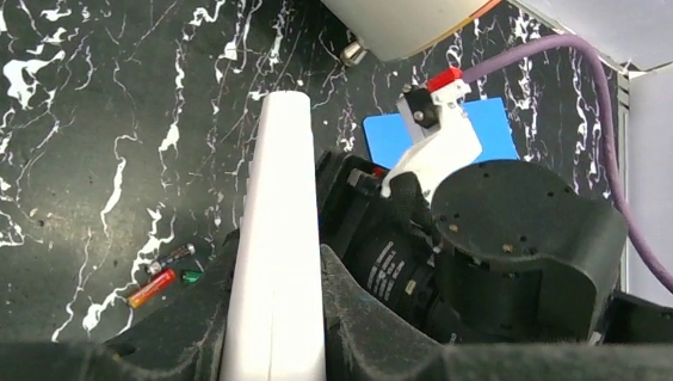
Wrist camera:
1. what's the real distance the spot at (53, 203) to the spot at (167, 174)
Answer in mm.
95 millimetres.
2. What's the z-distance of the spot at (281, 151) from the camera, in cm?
14 centimetres.
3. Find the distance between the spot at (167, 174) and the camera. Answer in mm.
436 millimetres.
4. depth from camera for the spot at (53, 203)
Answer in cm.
38 centimetres.
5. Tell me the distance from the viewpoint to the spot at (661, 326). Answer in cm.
24 centimetres.
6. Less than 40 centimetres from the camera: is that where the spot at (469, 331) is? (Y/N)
Y.
